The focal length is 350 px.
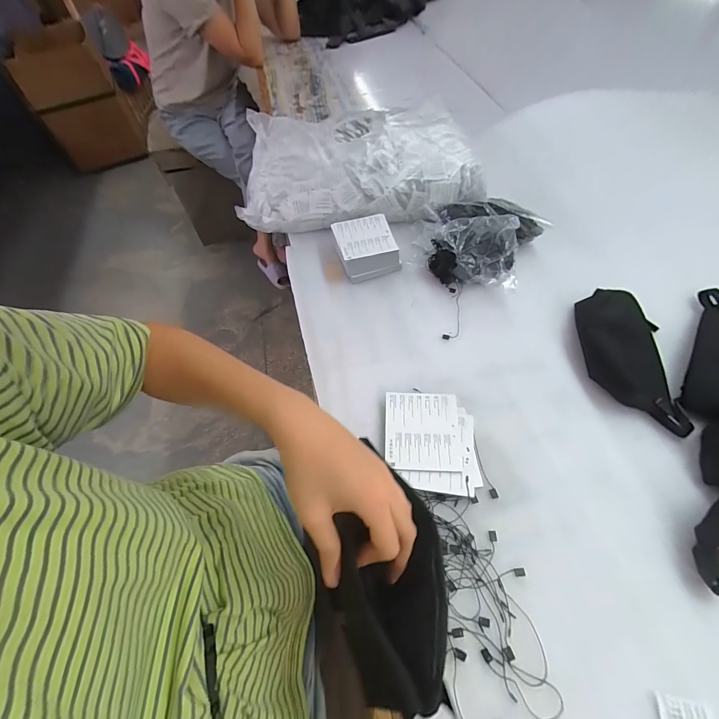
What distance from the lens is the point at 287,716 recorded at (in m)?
0.30

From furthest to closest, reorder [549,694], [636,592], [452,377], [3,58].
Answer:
[3,58]
[452,377]
[636,592]
[549,694]

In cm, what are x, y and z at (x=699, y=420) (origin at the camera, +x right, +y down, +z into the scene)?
(40.6, 7.3, 42.4)

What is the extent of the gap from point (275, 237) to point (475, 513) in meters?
1.57

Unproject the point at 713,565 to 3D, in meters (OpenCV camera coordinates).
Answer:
(0.341, 0.199, 0.342)

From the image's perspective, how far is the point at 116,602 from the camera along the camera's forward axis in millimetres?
212

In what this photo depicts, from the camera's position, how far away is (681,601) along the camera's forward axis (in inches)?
13.30

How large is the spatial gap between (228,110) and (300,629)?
1.57 metres

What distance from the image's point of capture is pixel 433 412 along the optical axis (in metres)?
0.45

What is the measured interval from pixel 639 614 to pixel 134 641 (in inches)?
16.77

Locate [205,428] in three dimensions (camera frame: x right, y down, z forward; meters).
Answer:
(-0.544, 0.244, 1.252)

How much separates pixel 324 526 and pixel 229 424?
43.76 inches

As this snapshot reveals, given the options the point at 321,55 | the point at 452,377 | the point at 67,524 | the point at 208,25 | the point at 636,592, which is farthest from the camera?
the point at 321,55

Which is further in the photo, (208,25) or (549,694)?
(208,25)

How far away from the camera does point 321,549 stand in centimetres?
25.3

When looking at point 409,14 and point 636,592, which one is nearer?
point 636,592

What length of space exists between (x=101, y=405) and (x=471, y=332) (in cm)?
45.6

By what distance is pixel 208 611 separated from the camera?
0.28 metres

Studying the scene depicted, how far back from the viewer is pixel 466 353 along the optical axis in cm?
51.5

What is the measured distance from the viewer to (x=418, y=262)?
603mm

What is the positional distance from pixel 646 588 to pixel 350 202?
638 mm

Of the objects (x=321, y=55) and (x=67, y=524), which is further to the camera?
(x=321, y=55)

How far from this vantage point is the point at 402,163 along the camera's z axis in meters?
0.63
